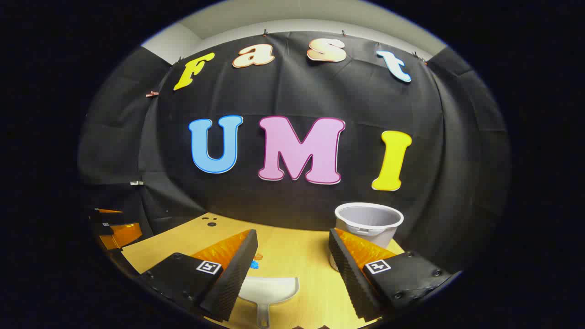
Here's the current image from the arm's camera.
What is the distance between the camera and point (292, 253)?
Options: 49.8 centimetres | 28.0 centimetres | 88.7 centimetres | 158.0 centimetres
49.8 centimetres
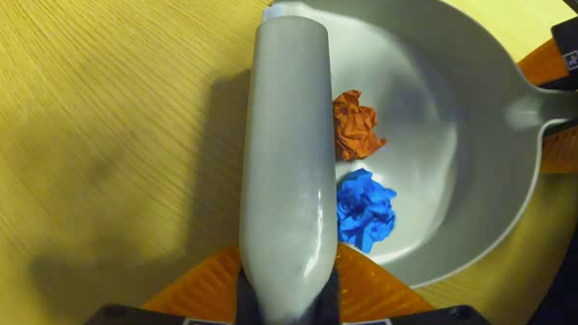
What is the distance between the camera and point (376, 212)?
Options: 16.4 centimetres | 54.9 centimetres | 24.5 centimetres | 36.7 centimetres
16.4 centimetres
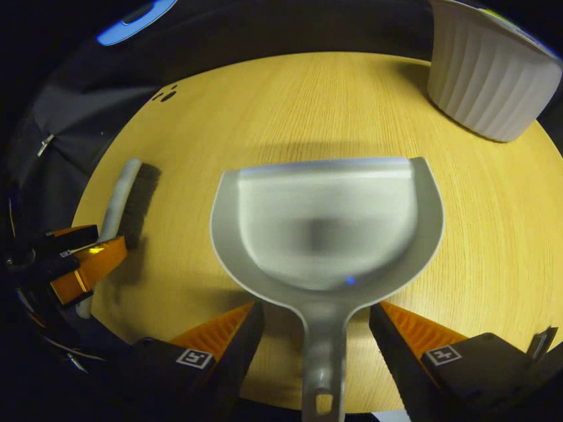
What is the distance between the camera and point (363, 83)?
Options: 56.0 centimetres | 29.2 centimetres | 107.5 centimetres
29.2 centimetres
